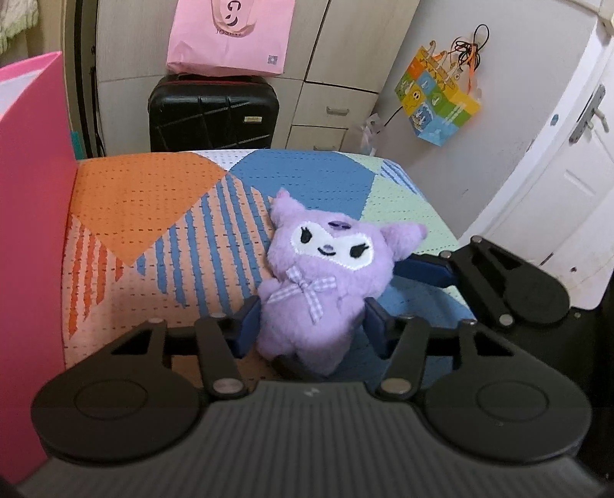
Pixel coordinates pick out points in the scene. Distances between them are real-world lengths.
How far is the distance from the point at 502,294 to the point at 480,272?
0.98 inches

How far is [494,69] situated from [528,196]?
1.293ft

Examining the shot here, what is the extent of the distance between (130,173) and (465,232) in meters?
0.83

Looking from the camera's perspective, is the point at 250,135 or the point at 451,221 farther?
the point at 451,221

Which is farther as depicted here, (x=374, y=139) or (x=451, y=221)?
(x=374, y=139)

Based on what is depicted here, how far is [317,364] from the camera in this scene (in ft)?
0.43

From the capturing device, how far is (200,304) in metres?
0.15

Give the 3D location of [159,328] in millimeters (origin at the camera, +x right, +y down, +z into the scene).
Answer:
(-50, 31, 83)

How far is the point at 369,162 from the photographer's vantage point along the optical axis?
0.33 metres

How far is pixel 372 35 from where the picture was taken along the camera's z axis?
819mm

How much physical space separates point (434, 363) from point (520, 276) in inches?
3.09

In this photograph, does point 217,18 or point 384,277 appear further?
point 217,18

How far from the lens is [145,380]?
0.06 meters

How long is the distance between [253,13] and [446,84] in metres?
0.55

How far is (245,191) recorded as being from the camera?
8.95 inches

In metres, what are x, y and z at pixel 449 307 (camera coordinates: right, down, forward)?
(0.111, 0.057, 0.204)

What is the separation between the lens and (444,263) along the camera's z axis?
0.16 m

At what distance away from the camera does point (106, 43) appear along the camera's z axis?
1.681 feet

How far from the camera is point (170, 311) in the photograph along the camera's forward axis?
0.15m

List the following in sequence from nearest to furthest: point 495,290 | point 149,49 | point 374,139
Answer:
point 495,290 < point 149,49 < point 374,139

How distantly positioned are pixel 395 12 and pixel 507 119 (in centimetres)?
56.9

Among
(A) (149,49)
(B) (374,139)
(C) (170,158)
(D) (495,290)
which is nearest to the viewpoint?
(D) (495,290)

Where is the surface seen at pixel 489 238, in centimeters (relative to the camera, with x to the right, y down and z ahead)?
(59.5, 0.6, 82.0)
